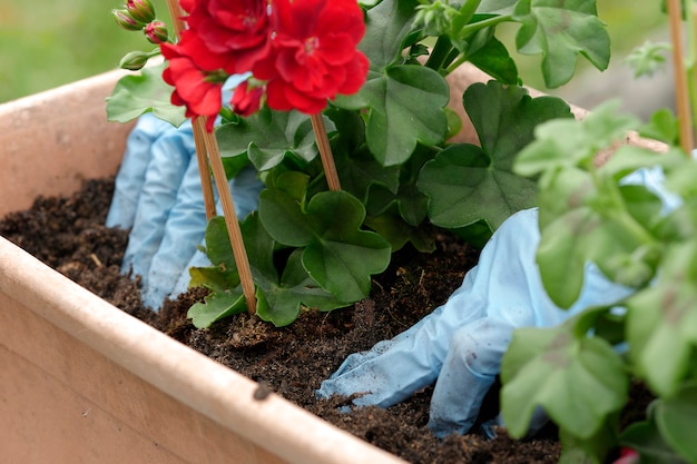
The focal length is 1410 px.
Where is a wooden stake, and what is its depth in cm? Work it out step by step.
Pixel: (231, 221)
Edge pixels: (208, 132), (253, 313)
Span in the image = √((253 - 208)² + (313 - 132)²) = 187 px
Physical span ≈ 8.6 cm
Depth = focal length · physical span / span in the image = 1410 · 8.6 / 187 = 64.8 cm
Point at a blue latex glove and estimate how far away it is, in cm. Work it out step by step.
Pixel: (474, 329)
Edge pixels: (354, 403), (661, 179)
Span in the image = √((661 - 354)² + (403 - 179)²) = 380 px
Physical span ≈ 16.8 cm
Depth = focal length · physical span / span in the image = 1410 · 16.8 / 380 = 62.3 cm
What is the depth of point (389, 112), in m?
0.64
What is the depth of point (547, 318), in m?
0.59
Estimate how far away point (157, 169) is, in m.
0.81
